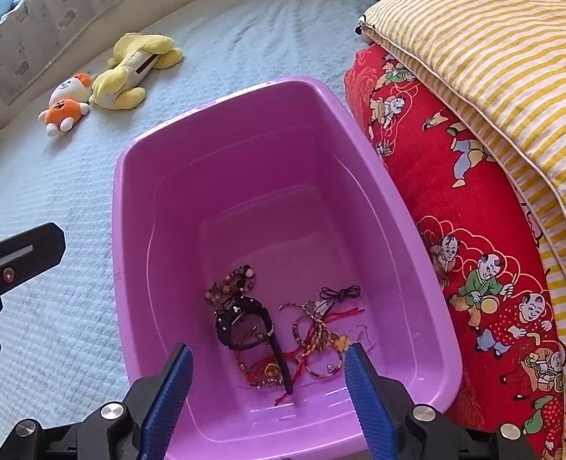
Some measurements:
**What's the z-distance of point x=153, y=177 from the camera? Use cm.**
35.6 centimeters

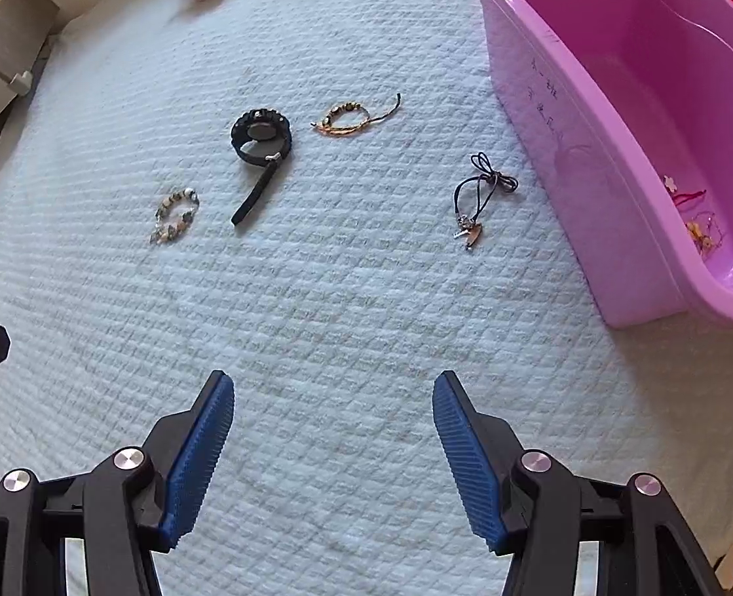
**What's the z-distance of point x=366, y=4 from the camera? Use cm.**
45.8 centimeters

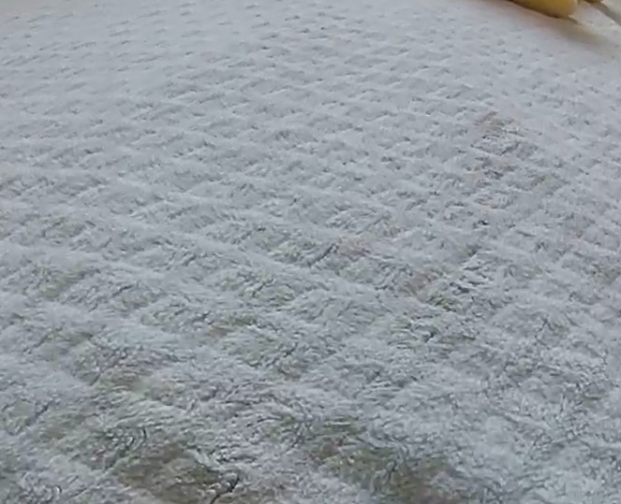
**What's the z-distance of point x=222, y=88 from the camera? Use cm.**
23.6 centimeters

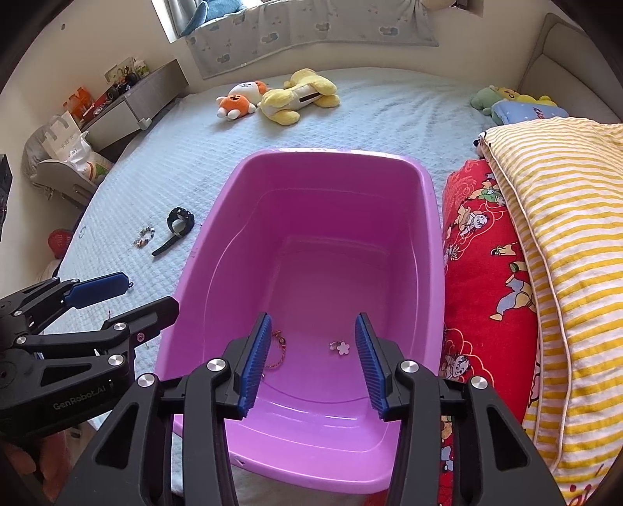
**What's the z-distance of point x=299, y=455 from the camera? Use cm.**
16.9 centimeters

